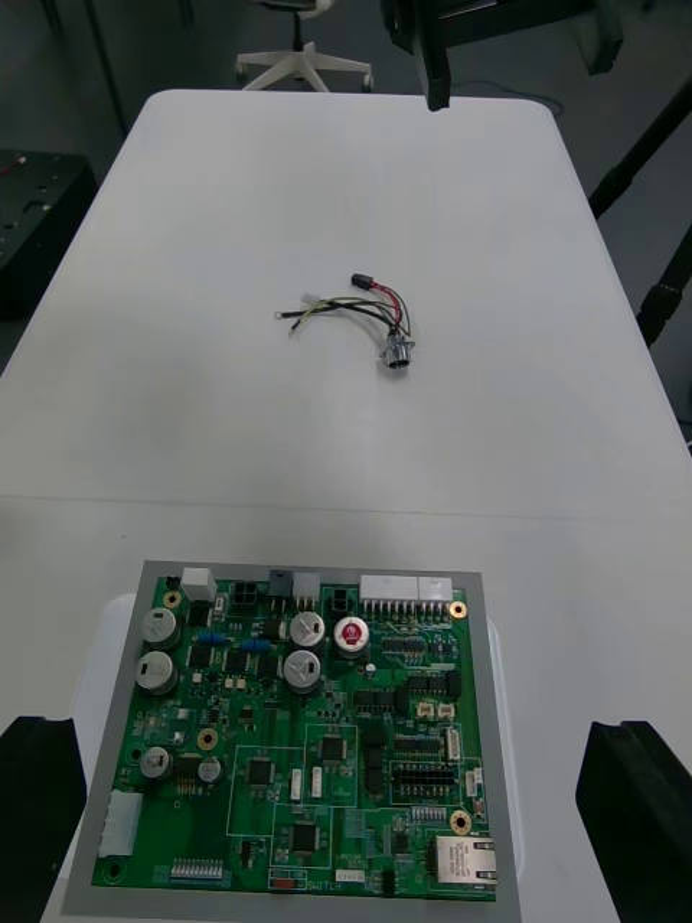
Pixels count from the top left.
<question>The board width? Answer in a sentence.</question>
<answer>My estimate is 0.172 m.</answer>
